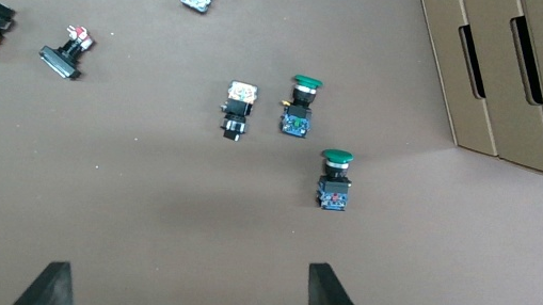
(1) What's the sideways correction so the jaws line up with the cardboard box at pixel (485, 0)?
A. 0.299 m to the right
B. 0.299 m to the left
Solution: A
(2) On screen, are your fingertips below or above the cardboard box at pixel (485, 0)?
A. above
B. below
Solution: B
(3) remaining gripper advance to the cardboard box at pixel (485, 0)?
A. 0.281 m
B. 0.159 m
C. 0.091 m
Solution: A
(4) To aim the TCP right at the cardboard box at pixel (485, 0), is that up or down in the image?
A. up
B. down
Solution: A
